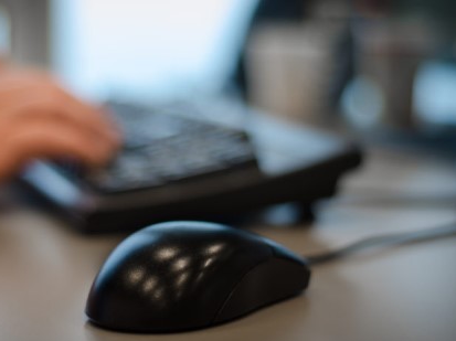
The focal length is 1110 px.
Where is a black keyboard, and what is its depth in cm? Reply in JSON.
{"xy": [195, 169], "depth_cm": 68.5}
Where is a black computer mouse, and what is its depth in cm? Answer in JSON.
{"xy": [191, 277], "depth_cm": 50.6}
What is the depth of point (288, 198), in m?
0.686
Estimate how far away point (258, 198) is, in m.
0.680
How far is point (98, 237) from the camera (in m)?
0.669
